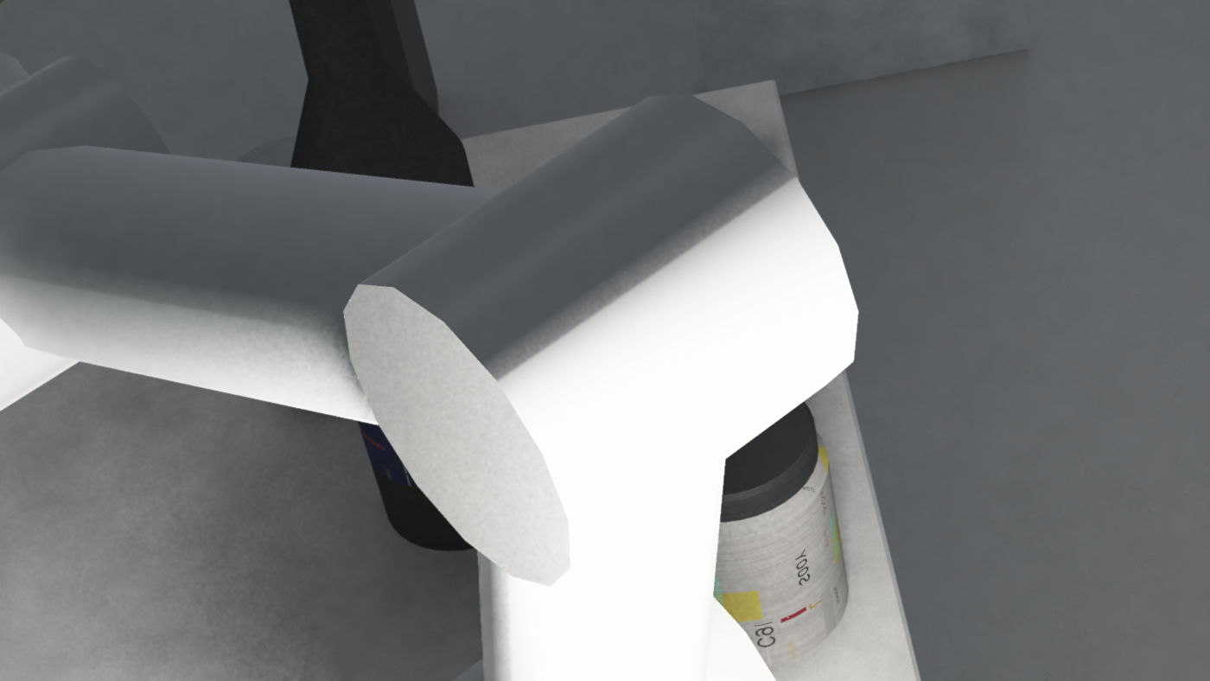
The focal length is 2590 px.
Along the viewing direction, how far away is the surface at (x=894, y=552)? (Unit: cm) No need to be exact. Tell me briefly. Close to 241 cm.
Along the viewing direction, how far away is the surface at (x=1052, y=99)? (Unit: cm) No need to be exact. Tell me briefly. Close to 289 cm.
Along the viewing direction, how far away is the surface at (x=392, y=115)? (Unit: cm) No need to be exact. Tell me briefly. Close to 104 cm.
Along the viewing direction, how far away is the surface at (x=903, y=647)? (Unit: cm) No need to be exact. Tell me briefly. Close to 108 cm.
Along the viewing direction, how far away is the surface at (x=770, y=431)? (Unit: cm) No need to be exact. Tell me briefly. Close to 104 cm.
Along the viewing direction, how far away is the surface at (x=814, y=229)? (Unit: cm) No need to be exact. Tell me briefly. Close to 66 cm.
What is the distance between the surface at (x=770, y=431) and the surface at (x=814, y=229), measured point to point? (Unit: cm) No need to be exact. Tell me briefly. Around 38 cm, point to point.
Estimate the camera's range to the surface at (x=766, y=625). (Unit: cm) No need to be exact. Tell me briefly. I'd estimate 106 cm.
